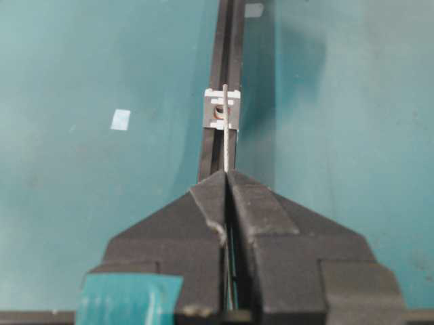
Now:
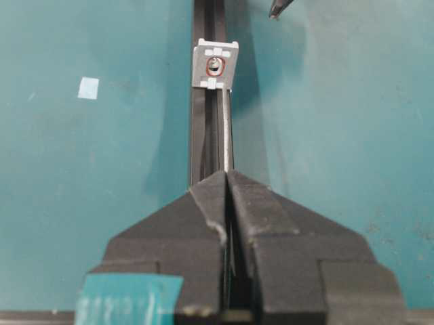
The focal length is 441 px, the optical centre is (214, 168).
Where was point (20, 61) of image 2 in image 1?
[64, 94]
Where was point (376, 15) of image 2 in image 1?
[403, 36]
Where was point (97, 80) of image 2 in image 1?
[129, 111]
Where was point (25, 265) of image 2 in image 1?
[59, 279]
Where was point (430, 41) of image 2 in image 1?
out of view
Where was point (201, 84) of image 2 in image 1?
[210, 125]
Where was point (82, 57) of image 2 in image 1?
[117, 90]
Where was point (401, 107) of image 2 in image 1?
[415, 135]
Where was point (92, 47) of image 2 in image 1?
[126, 79]
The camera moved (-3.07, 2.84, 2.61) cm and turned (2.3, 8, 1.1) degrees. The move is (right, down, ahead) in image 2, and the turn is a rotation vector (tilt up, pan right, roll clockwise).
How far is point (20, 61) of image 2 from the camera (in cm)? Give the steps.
In image 1: (64, 94)
Lens distortion: small
Without the rotation = (64, 94) rotated by (-2.3, -8, -1.1) degrees = (-9, 112)
Disparity in y = 112 − 61 = 51 px
Pixels from centre = 112 − 168 = -56 px
Depth = (focal length × move down − pixels from centre × move ahead) ÷ disparity = (441 × 2.84 − (-56) × 2.61) ÷ 51 = (1252.44 − (-146.16)) ÷ 51 = 1398.6 ÷ 51 = 27.4 cm
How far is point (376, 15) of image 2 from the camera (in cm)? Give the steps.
In image 1: (403, 36)
Lens distortion: small
Without the rotation = (403, 36) rotated by (-2.3, -8, -1.1) degrees = (330, 58)
Disparity in x = 330 − 376 = -46 px
Pixels from centre = 330 − 214 = 116 px
Depth = (focal length × move right − pixels from centre × move ahead) ÷ disparity = (441 × (-3.07) − 116 × 2.61) ÷ (-46) = (-1353.87 − 302.76) ÷ (-46) = -1656.63 ÷ (-46) = 36.0 cm
